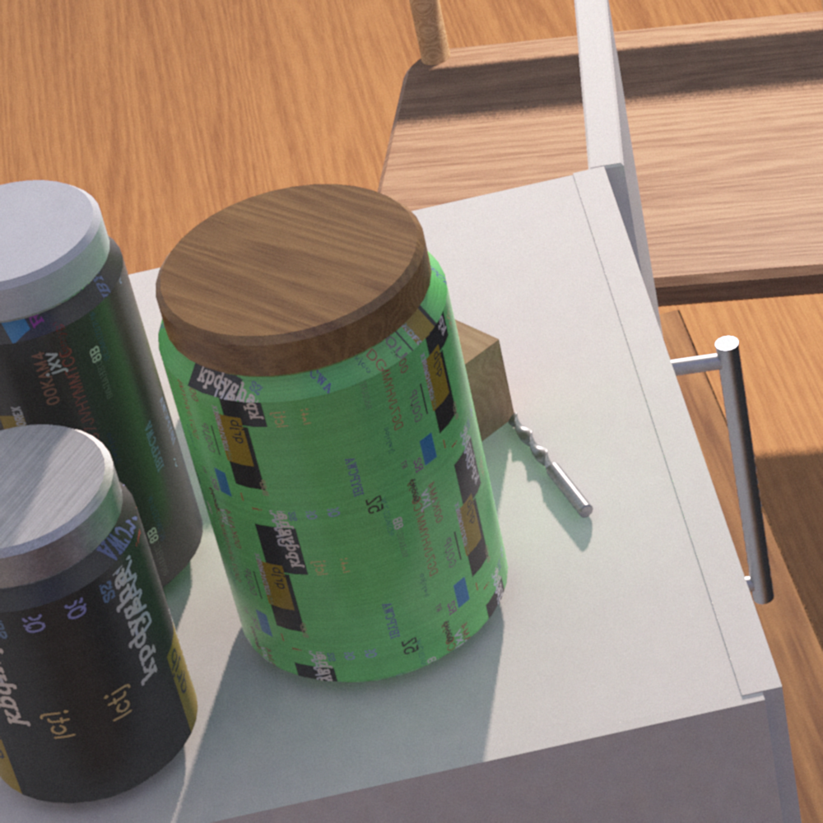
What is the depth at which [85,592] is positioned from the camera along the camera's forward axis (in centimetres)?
79.8

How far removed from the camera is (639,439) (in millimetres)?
941

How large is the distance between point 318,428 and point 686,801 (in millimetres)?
169

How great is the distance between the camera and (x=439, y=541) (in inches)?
33.11

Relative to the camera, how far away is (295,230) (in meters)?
0.829

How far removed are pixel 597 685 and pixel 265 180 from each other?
8.425 feet

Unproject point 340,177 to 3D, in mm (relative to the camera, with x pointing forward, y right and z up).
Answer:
(3352, -87, 286)

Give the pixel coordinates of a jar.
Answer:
(332, 430)

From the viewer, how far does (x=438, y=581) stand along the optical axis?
84.8cm

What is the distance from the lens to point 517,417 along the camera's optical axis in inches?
37.63

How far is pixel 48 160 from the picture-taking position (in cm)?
351.5

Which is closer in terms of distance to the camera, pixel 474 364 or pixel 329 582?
pixel 329 582

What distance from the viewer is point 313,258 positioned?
815mm

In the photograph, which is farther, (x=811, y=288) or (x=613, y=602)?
(x=811, y=288)

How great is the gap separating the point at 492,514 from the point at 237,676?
0.322ft

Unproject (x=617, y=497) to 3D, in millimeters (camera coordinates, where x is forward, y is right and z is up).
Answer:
(919, 69, -29)

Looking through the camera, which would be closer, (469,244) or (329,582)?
(329,582)

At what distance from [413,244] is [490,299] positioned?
0.706ft
